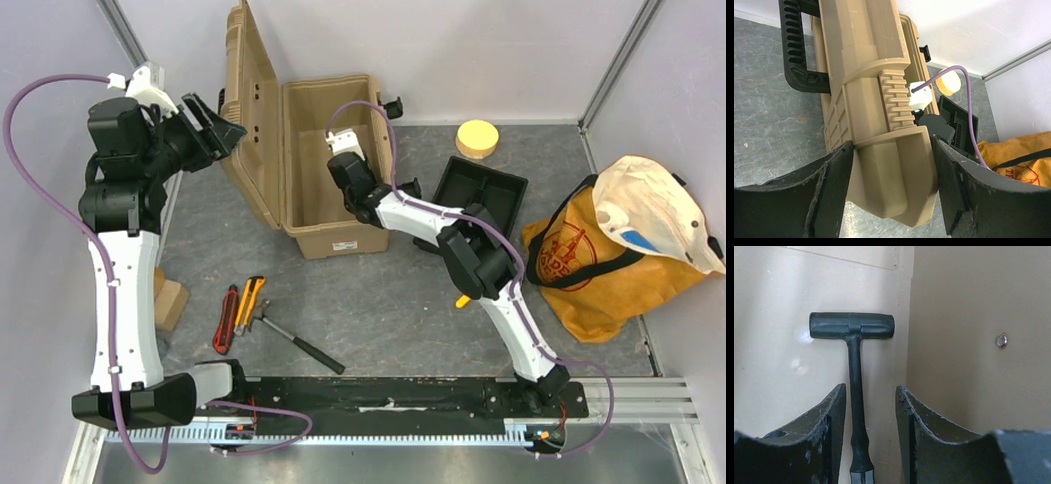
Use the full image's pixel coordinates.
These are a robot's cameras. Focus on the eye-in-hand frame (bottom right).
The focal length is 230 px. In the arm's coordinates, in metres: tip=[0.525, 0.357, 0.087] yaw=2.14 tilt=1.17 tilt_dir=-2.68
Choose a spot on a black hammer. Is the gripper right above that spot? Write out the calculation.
Black hammer: pixel (851, 328)
Going straight down, the gripper lands at: (858, 398)
Error right in the image ≈ -0.007 m
Error up in the image ≈ 0.059 m
Image right, in the arm's axes = (cos(yaw), sin(yaw)) = (cos(2.14), sin(2.14)) = (-0.539, 0.842)
Image up, in the arm's axes = (-sin(yaw), cos(yaw)) = (-0.842, -0.539)
Move = error right * image right + error up * image up = -0.007 * (-0.539, 0.842) + 0.059 * (-0.842, -0.539) = (-0.046, -0.038) m
New position = tip + move = (0.525, 0.357) + (-0.046, -0.038) = (0.479, 0.319) m
Distance to move = sqrt((-0.046)^2 + (-0.038)^2) = 0.060 m
Lined up (within 0.02 m)? 0.060 >= 0.02, so no
